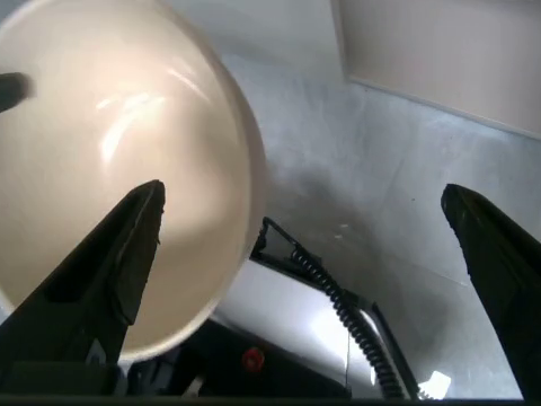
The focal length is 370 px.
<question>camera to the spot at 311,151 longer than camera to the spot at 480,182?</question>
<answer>yep</answer>
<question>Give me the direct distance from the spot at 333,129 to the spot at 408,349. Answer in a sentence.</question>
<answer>Between the spot at 333,129 and the spot at 408,349, the distance is 42.1 cm.</answer>
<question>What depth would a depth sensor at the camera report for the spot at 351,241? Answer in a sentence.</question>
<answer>The z-distance from the camera to the spot at 351,241 is 68.2 cm.</answer>
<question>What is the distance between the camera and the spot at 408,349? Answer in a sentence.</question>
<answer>The estimated depth of the spot at 408,349 from the camera is 65.5 cm.</answer>
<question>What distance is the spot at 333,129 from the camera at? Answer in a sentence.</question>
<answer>The spot at 333,129 has a depth from the camera of 68.0 cm.</answer>
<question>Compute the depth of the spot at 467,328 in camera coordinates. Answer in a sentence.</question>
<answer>The spot at 467,328 sits 61.7 cm from the camera.</answer>
